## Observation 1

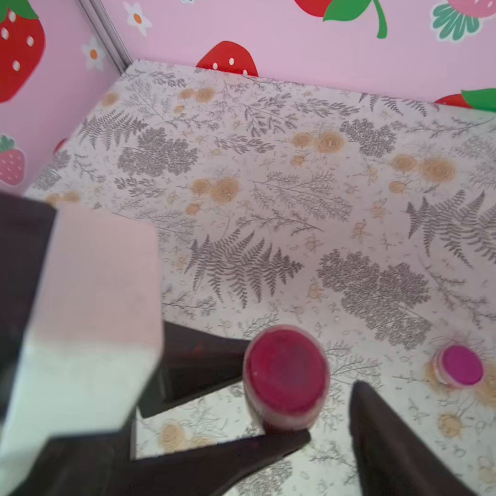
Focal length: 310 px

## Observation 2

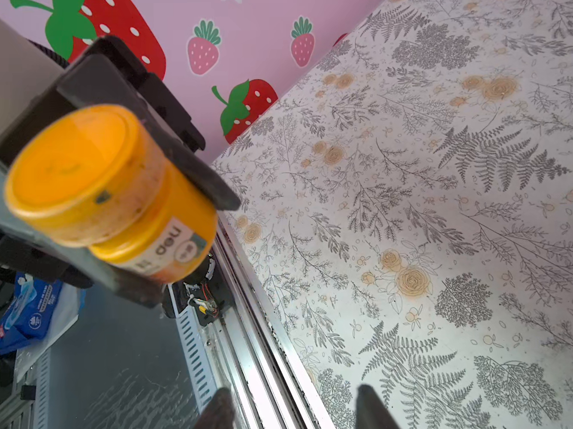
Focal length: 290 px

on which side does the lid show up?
Left
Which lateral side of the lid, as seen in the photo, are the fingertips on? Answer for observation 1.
Left
